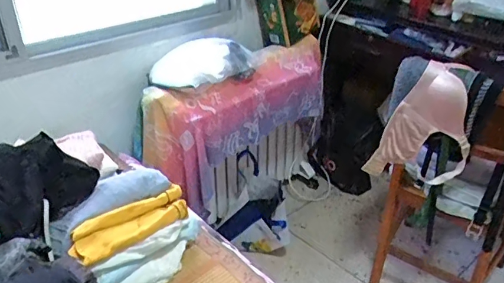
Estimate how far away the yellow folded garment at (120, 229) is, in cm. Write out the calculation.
Edges: (67, 252), (182, 196)
True span ≈ 30.1 cm
Apparent span = sqrt((182 - 67)^2 + (252 - 196)^2) = 128 px
Focal length ≈ 470 px
Distance from the camera = focal length * true span / apparent span = 470 * 30.1 / 128 = 110.5 cm
